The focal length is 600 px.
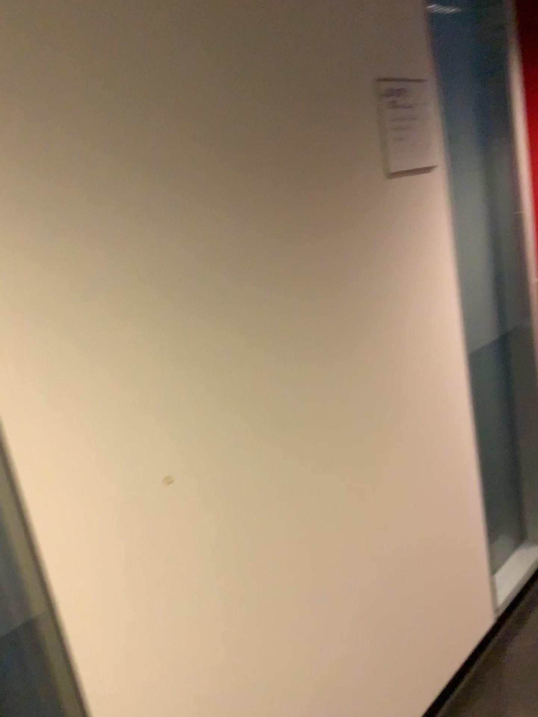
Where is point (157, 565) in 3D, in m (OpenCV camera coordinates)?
(-0.18, 0.36, 1.00)

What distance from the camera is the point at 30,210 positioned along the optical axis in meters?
0.83

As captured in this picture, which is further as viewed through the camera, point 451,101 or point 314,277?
point 451,101

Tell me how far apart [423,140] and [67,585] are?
4.14 feet

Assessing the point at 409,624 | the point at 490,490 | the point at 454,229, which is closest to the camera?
the point at 409,624

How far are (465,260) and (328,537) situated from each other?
96 centimetres

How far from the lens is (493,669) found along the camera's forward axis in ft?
5.97

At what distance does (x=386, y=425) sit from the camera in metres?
1.43

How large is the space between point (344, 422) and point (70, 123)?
0.81 meters

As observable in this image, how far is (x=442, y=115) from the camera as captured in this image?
5.13 ft

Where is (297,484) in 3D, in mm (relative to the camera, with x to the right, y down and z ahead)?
(60, 275, 1222)

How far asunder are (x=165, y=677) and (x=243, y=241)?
2.55 feet

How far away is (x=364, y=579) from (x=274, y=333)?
649 millimetres

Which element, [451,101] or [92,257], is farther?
[451,101]

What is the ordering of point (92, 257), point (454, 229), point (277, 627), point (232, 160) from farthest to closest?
1. point (454, 229)
2. point (277, 627)
3. point (232, 160)
4. point (92, 257)

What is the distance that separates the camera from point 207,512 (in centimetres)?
107

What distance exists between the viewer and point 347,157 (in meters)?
1.29

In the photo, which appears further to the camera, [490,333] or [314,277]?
[490,333]

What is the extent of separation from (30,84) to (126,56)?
16cm

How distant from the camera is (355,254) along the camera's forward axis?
4.34 feet

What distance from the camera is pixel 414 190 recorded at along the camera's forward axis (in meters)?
1.47

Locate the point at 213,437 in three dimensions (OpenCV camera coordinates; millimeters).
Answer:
(-98, 155, 1069)

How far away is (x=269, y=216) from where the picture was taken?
3.74ft
